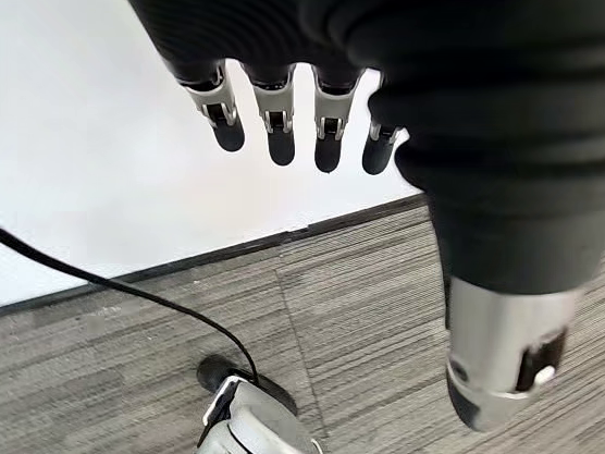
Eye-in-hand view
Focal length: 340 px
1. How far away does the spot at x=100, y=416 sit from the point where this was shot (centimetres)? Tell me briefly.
From the lens, the spot at x=100, y=416 is about 52.9 centimetres away.
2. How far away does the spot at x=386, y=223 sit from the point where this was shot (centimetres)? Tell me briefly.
From the lens, the spot at x=386, y=223 is about 70.7 centimetres away.
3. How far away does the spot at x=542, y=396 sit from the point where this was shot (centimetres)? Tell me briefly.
From the lens, the spot at x=542, y=396 is about 64.5 centimetres away.
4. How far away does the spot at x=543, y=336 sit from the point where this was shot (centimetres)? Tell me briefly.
From the lens, the spot at x=543, y=336 is about 7.0 centimetres away.
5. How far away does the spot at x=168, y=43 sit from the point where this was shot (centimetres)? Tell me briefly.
From the lens, the spot at x=168, y=43 is about 8.8 centimetres away.
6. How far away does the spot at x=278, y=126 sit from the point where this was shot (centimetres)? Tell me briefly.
From the lens, the spot at x=278, y=126 is about 17.5 centimetres away.
